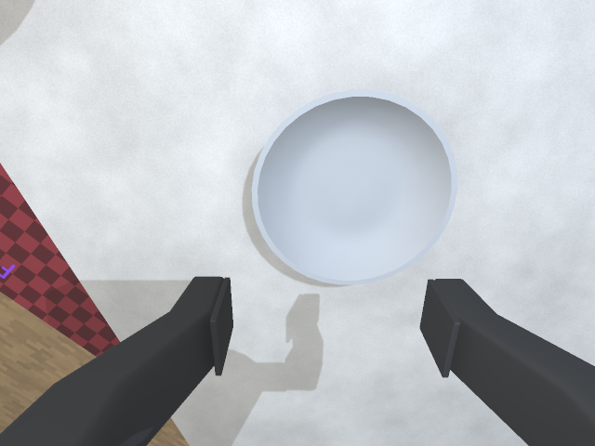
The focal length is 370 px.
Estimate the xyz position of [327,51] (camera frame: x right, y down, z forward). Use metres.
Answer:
(0.015, -0.084, 0.182)

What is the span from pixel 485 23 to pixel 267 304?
19.5 centimetres

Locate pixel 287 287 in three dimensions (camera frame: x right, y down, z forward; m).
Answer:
(-0.006, 0.041, 0.235)

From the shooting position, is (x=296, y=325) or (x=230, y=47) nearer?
(x=230, y=47)

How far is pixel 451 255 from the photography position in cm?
22.7

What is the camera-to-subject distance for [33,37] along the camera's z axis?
17.9cm

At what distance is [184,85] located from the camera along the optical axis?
18.7cm

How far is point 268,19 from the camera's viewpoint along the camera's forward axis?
0.176 meters

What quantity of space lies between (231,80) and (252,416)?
238 millimetres

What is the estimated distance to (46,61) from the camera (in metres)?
0.183

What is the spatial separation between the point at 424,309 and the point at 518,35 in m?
0.151

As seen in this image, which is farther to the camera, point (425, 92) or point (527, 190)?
point (527, 190)

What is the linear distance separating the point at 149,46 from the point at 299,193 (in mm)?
104

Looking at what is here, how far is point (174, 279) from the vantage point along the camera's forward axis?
233 millimetres

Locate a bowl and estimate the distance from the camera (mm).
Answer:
(354,187), 205 mm

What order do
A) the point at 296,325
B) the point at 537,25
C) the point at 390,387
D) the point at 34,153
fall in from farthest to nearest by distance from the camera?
the point at 390,387
the point at 296,325
the point at 34,153
the point at 537,25

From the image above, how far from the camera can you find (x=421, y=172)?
0.196 m

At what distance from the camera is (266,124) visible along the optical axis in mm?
195
